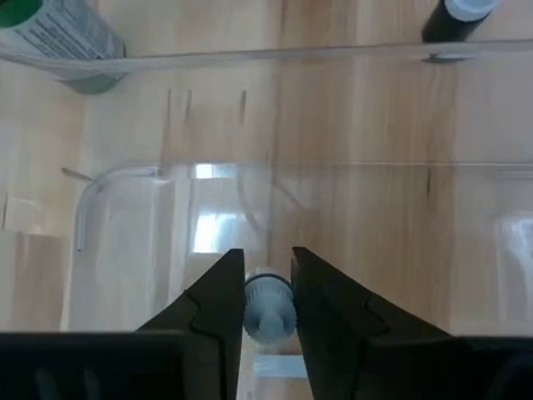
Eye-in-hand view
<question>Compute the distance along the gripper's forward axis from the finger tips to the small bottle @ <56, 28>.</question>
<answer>5.3 centimeters ahead.</answer>
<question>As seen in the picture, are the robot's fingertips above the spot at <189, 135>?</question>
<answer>No.</answer>
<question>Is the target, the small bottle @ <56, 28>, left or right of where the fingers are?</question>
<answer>My answer: left.</answer>
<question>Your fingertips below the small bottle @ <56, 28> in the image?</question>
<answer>Yes.</answer>
